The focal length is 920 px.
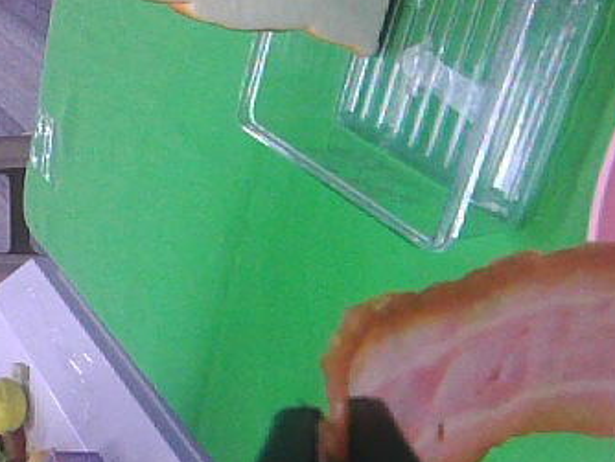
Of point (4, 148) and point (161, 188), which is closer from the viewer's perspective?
point (161, 188)

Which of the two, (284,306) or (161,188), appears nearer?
(284,306)

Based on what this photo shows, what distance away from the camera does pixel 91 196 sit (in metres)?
0.635

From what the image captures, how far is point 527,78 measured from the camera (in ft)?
1.110

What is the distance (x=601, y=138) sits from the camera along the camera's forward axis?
1.039 ft

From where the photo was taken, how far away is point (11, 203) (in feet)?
7.979

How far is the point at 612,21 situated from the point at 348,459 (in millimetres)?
253

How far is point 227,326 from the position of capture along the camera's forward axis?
501mm

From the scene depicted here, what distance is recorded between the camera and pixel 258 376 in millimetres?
478

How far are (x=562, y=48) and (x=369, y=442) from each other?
254mm

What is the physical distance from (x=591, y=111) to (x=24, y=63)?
8.217 ft

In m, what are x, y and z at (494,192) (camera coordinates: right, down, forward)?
(0.072, -0.015, 0.351)

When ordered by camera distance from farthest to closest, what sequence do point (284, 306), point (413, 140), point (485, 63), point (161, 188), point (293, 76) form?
point (161, 188) > point (284, 306) > point (293, 76) > point (413, 140) > point (485, 63)

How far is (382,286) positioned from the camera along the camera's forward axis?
15.92 inches

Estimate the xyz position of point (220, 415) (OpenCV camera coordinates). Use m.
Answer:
(-0.048, 0.102, 0.508)

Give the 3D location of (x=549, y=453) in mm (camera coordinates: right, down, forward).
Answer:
(88, 81, 334)

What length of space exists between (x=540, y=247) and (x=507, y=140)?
42mm

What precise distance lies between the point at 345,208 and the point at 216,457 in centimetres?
17.5

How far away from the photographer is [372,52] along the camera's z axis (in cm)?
39.6

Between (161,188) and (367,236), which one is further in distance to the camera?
(161,188)

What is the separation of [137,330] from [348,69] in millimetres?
249

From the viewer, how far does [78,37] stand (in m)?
0.644

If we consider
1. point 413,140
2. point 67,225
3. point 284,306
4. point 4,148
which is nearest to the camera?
point 413,140
